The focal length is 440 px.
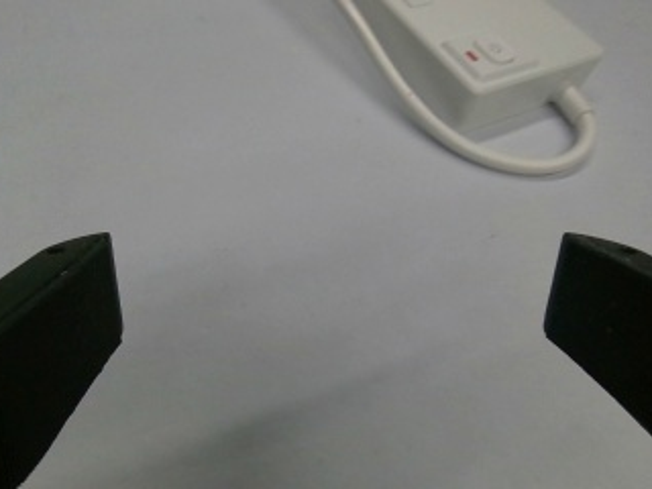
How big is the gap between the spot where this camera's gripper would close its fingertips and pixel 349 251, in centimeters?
5.6

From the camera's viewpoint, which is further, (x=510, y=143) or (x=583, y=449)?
(x=510, y=143)

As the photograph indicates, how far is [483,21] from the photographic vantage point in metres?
0.221

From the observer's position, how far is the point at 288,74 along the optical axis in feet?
0.712

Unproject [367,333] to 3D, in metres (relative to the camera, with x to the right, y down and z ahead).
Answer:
(0.014, 0.031, 0.154)

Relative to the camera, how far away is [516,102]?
214 mm

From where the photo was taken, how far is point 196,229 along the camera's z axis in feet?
0.539

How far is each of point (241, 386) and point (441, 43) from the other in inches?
6.79

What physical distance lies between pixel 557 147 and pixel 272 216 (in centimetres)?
14.5

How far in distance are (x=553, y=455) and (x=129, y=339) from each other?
0.459 ft

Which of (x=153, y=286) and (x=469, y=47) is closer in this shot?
(x=153, y=286)

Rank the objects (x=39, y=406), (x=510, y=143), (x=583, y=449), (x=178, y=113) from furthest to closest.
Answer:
(x=510, y=143) > (x=178, y=113) > (x=583, y=449) > (x=39, y=406)

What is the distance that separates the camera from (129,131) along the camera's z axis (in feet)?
0.602

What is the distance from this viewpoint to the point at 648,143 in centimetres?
22.9

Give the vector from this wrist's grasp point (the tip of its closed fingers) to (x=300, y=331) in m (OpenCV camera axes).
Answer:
(-0.013, 0.022, 0.036)

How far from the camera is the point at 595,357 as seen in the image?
0.082m

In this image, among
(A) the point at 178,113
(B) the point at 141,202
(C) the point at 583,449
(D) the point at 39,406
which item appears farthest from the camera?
(A) the point at 178,113

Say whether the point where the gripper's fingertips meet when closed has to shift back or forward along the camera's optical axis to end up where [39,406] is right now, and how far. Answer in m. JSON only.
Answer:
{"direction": "back", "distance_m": 0.049}

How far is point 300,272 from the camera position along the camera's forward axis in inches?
6.35

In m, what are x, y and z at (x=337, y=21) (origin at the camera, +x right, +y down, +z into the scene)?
(0.006, -0.124, 0.246)

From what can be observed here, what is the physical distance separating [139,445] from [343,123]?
152 millimetres

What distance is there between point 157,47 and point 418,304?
174 millimetres

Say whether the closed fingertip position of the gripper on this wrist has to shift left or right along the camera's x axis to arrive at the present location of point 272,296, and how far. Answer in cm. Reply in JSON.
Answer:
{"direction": "left", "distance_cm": 2.3}

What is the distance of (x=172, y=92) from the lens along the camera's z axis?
0.199m

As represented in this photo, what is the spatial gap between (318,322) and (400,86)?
0.119 metres

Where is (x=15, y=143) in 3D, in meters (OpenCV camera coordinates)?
(-0.126, -0.041, 0.171)
